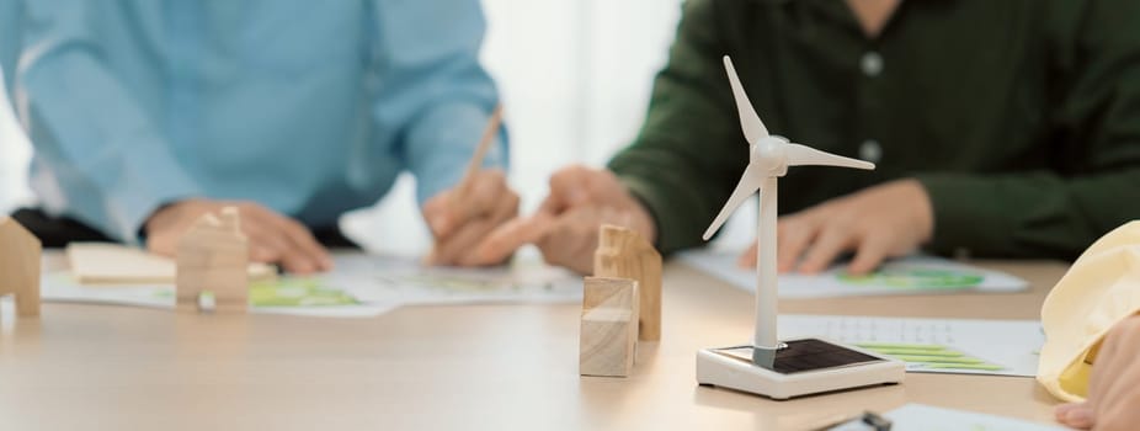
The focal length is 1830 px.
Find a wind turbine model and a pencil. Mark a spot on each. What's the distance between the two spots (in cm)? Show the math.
Wind turbine model: pixel (766, 349), depth ≈ 107.8 cm
Pencil: pixel (472, 168), depth ≈ 159.5 cm
Gap across the image ≈ 23.4 cm
Depth gap = 159.5 − 107.8 = 51.7 cm
Straight-line distance = √(gap across the image² + depth gap²) = √(23.4² + 51.7²) = 56.7 cm
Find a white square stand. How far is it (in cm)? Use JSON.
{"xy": [795, 368], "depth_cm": 104.2}
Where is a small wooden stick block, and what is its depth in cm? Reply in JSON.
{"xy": [633, 266], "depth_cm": 120.4}
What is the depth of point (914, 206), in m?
1.626
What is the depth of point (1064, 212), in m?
1.667
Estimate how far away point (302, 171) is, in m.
1.847
